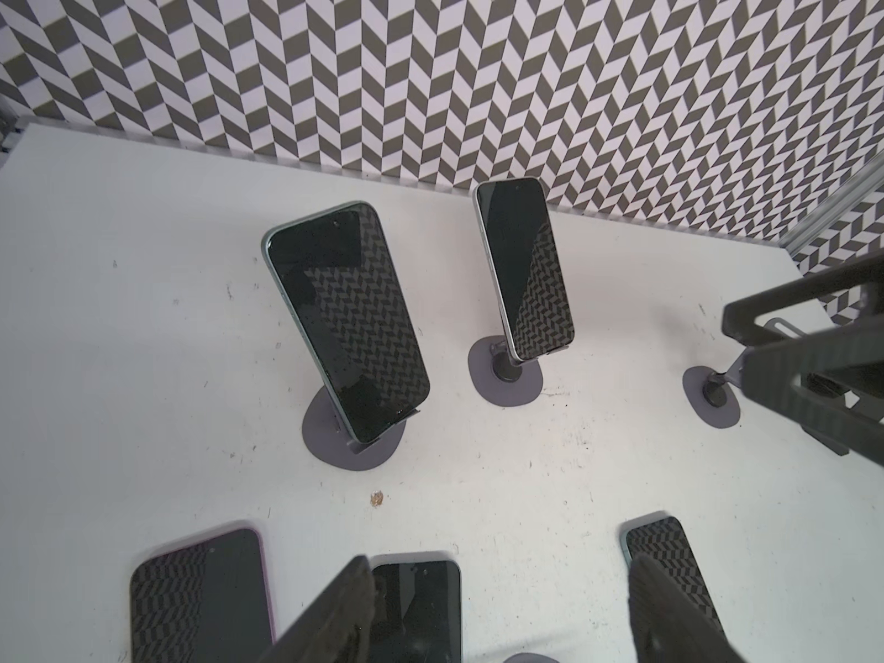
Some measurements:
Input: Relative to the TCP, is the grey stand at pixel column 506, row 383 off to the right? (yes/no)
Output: Yes.
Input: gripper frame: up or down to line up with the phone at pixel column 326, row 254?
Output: Up.
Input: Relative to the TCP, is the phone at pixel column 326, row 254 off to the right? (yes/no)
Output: No.
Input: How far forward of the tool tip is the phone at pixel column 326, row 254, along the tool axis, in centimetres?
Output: 16.3 cm.
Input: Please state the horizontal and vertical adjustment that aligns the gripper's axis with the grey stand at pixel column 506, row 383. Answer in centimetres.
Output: 1.7 cm right / 11.0 cm down.
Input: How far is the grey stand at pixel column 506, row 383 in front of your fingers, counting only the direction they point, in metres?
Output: 0.289 m.
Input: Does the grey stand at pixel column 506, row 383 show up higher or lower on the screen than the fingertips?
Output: Higher.
